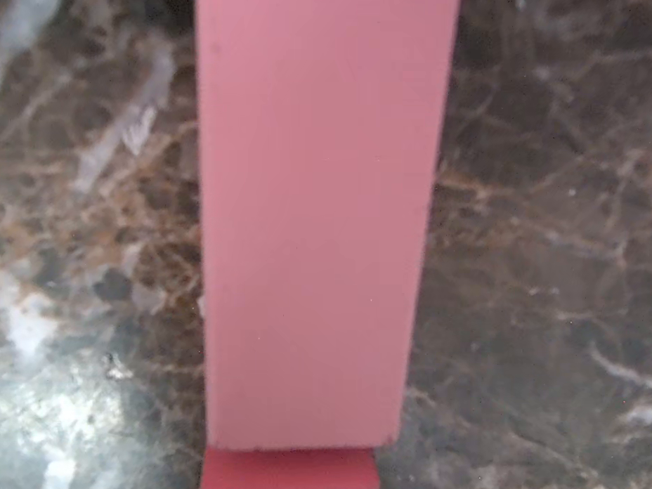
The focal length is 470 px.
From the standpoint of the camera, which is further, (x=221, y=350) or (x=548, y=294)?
(x=548, y=294)

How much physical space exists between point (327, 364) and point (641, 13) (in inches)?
2.62

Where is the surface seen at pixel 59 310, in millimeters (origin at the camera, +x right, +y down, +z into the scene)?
(-44, 10, 74)

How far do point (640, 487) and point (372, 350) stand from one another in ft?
0.265

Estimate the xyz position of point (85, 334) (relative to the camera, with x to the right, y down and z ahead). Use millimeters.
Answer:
(-41, 14, 76)

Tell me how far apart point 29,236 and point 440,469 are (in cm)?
8.6

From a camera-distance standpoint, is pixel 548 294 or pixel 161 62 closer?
pixel 161 62

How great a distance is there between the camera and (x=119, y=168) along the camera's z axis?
2.72 inches

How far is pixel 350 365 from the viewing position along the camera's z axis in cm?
6.7

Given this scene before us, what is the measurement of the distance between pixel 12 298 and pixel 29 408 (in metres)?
0.020

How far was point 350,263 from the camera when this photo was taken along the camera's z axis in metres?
0.063

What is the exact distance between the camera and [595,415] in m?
0.098

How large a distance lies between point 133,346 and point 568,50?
0.266 feet

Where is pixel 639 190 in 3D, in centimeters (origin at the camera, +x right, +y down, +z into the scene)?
(5.2, -0.8, 8.5)

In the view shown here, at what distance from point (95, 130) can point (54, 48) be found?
1.1cm

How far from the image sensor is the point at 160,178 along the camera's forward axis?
0.231ft

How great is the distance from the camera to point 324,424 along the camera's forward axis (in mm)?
70

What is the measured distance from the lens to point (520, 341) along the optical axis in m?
0.090

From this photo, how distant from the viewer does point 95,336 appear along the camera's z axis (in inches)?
2.99

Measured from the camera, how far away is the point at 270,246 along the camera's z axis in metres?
0.060

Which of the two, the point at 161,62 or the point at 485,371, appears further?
the point at 485,371
